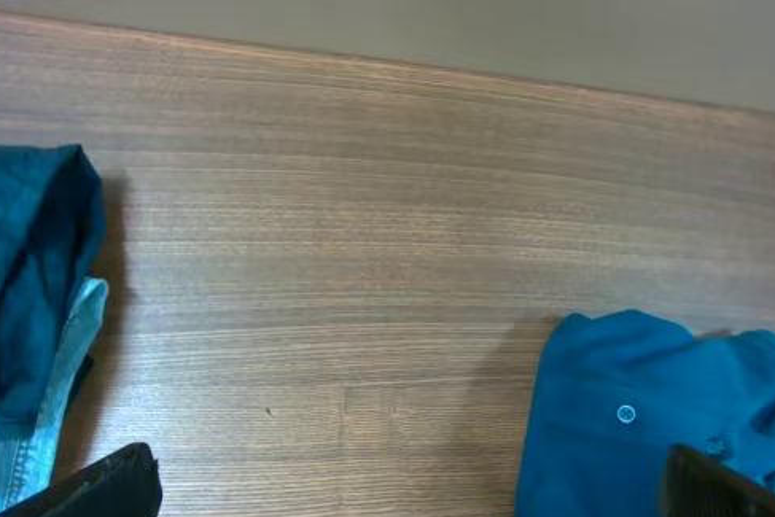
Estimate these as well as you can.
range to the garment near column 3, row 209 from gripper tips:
32.0cm.
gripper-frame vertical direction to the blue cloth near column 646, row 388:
Down.
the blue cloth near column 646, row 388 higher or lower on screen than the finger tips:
Higher.
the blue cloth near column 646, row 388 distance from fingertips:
32.9cm.
